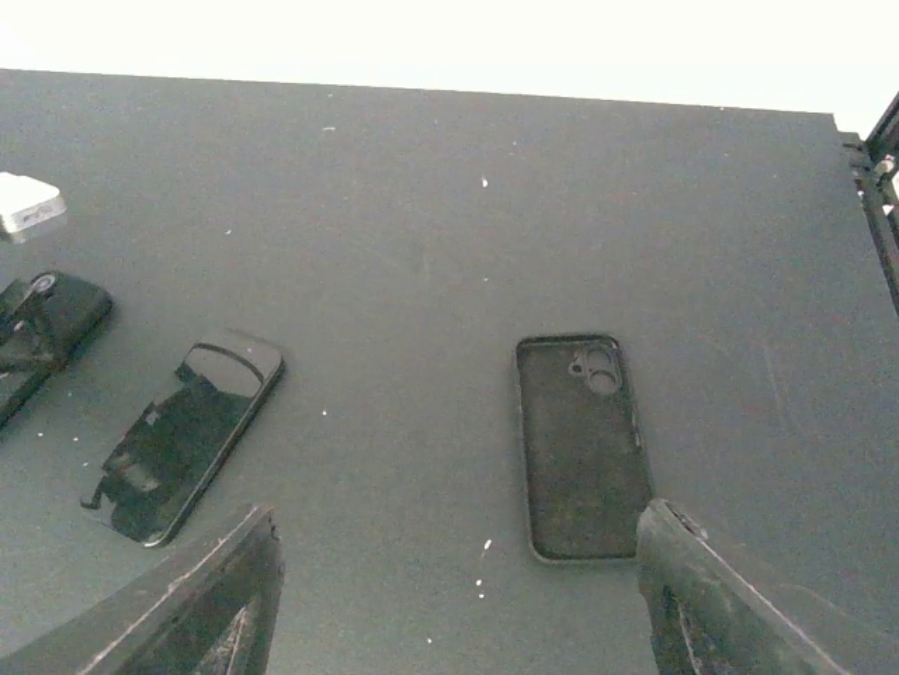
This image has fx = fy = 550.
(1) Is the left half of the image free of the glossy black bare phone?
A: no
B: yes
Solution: A
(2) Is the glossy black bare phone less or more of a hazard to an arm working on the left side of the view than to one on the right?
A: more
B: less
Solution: A
